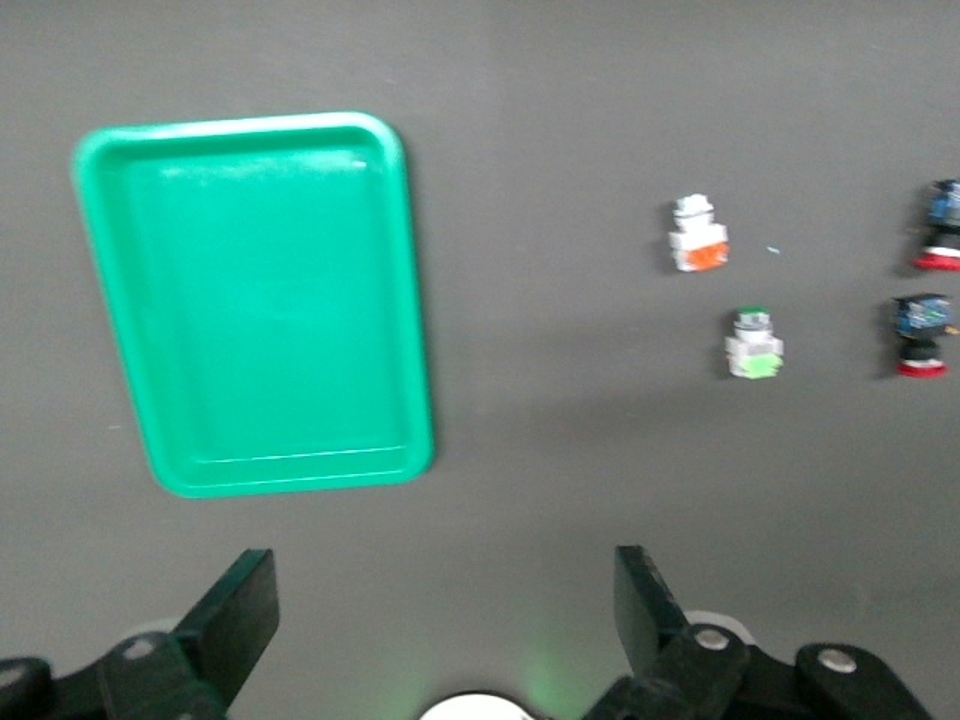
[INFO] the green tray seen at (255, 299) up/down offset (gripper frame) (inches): 3.6 up
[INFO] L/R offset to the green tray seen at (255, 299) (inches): 7.9 left
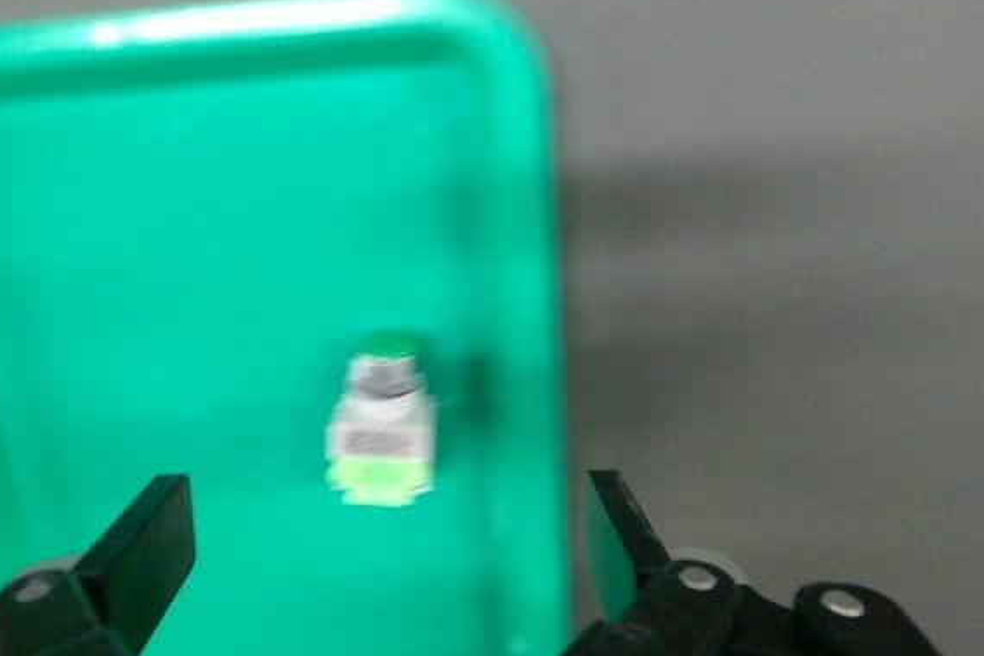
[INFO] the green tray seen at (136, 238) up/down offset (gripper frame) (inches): 2.5 up
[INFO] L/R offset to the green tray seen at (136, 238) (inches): 4.3 left
